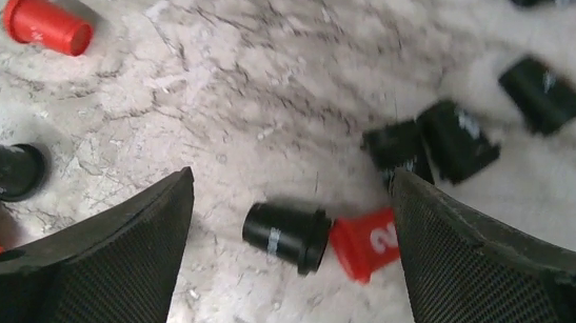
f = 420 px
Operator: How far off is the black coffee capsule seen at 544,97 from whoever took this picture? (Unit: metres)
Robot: 0.220 m.
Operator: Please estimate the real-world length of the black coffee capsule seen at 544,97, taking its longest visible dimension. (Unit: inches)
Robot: 1.7 in.
